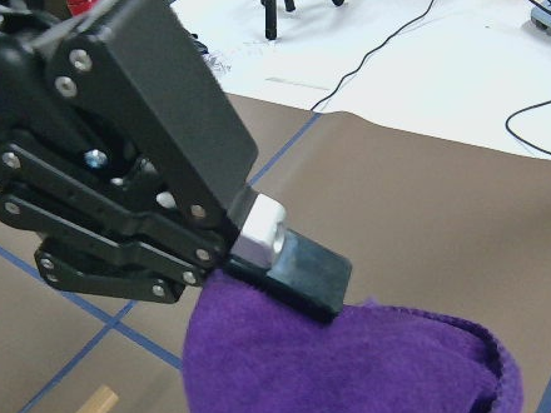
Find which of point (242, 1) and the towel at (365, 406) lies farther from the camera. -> Point (242, 1).
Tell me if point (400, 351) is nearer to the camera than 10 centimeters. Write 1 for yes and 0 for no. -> 0
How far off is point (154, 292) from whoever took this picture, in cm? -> 20.4 centimeters.
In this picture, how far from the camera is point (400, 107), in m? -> 0.962 meters.
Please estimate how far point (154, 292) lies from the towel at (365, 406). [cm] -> 8.7 centimeters.
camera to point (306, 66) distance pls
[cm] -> 112.6 centimeters.
